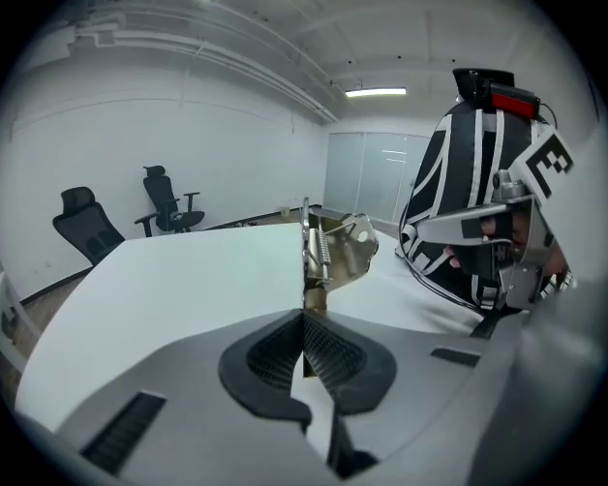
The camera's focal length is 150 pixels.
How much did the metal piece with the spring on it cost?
I can't tell its price from the photo.
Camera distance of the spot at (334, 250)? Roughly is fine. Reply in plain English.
It's about 0.1 metres away.
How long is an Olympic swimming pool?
An Olympic swimming pool is 50 metres long.
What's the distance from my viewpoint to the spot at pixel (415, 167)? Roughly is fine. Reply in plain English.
2.9 metres.
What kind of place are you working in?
I'm in a plain room with white walls, like an office, with exposed pipes along the ceiling.
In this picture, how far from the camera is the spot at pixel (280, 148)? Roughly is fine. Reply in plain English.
Estimated at 2.9 metres.
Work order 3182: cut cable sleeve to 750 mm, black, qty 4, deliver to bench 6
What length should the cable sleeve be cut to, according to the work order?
The cable sleeve should be cut to 750 mm.
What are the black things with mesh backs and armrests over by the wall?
Office chairs
